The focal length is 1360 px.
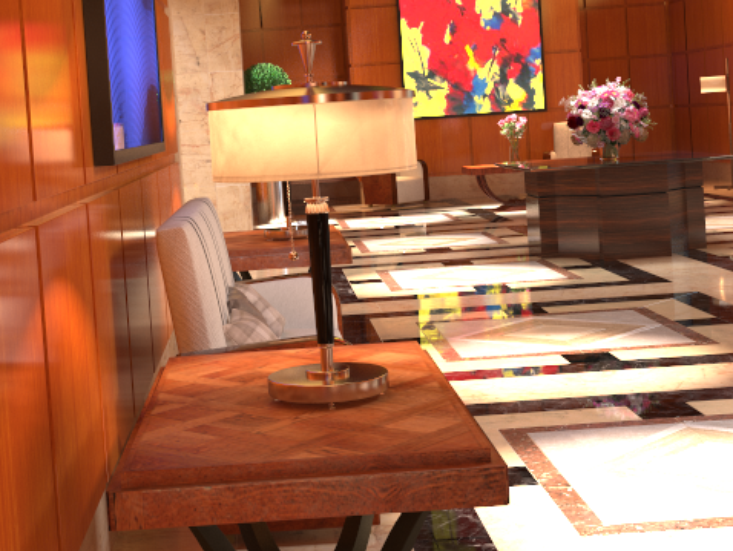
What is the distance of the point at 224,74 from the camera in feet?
46.0

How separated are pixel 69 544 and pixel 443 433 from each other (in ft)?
2.90

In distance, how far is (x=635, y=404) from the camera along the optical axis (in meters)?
5.58

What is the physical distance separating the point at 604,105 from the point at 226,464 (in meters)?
8.73

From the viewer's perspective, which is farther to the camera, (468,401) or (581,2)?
(581,2)

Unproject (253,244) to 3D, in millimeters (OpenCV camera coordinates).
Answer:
(-576, -157, 6927)

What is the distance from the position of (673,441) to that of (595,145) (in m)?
6.24

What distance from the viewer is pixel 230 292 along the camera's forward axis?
4.84 meters

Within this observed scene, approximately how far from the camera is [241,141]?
2.79 m

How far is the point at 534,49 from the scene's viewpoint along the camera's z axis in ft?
62.0

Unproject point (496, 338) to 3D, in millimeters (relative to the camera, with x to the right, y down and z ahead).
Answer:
(683, 329, 7324)

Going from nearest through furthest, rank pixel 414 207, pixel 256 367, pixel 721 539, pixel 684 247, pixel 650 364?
pixel 256 367 < pixel 721 539 < pixel 650 364 < pixel 684 247 < pixel 414 207

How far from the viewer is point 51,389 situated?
2810 mm

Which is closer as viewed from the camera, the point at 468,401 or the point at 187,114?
the point at 468,401

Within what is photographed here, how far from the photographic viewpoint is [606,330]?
7.37 m

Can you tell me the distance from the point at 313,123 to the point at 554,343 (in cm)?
452

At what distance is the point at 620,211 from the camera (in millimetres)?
10540

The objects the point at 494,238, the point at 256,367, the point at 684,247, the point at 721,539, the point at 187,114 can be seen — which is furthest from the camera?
the point at 187,114

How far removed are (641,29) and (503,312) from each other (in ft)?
46.2

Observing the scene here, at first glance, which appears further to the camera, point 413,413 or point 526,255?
point 526,255

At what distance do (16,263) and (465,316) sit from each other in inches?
228

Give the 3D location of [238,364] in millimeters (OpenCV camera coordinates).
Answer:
(-330, 228, 3508)

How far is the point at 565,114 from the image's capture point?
1911 cm
